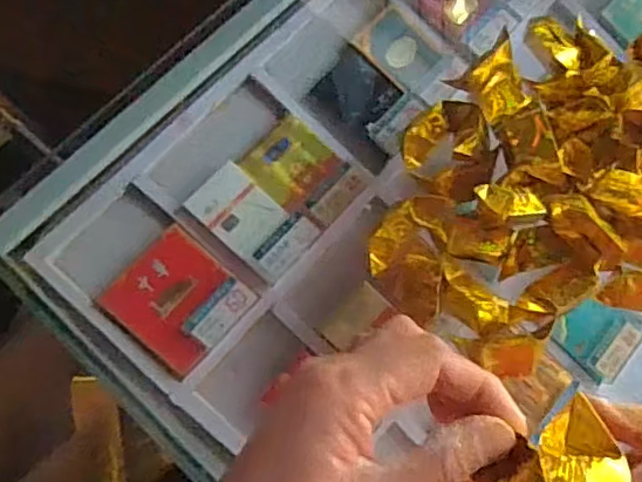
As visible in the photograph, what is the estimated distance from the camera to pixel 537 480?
9.65 inches

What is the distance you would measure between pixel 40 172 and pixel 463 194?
327 millimetres

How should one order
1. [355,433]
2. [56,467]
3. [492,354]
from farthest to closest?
[56,467]
[492,354]
[355,433]

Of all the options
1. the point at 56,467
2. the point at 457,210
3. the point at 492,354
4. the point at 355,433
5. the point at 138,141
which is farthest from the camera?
the point at 56,467

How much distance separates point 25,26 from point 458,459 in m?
1.810

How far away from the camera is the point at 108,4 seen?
177.0 centimetres

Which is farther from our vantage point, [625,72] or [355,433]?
[625,72]

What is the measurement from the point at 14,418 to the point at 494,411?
731mm

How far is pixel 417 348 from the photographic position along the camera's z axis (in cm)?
26.7

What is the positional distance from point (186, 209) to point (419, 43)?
24.7 cm

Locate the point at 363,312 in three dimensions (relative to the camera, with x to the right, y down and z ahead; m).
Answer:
(0.038, 0.059, 0.576)

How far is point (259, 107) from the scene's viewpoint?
0.590m

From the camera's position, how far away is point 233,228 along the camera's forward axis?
0.565 meters

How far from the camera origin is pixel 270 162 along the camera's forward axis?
22.69 inches

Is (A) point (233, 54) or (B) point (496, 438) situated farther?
(A) point (233, 54)

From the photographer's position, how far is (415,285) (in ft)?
1.591

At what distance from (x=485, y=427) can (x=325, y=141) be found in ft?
1.219

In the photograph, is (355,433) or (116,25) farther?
(116,25)

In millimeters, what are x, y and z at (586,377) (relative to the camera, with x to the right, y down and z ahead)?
(234, 120, 580)

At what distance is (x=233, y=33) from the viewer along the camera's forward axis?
578 millimetres

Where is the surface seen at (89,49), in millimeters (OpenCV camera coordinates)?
(-573, -487, 1802)

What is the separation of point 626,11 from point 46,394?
77.5 centimetres

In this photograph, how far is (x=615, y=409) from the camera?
25.8cm
